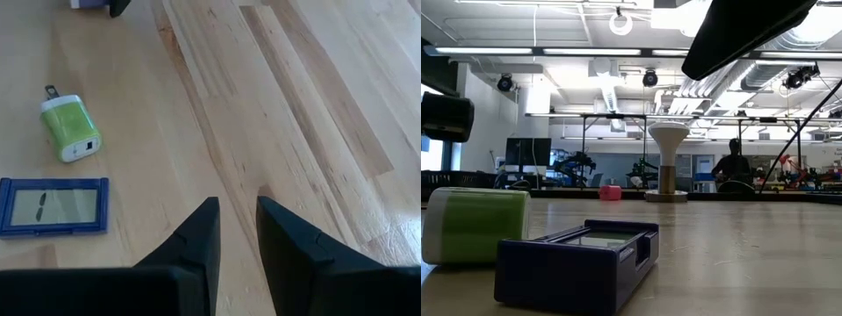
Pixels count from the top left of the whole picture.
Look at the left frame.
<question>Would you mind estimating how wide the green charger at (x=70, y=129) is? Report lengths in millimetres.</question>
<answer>It's about 26 millimetres across.</answer>
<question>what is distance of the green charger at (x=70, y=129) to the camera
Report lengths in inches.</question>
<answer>Approximately 7.1 inches.</answer>
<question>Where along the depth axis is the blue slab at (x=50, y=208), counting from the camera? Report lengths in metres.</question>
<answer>Maybe 0.174 metres.</answer>
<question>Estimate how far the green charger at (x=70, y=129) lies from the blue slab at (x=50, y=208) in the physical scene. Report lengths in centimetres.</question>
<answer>Close to 5.0 centimetres.</answer>
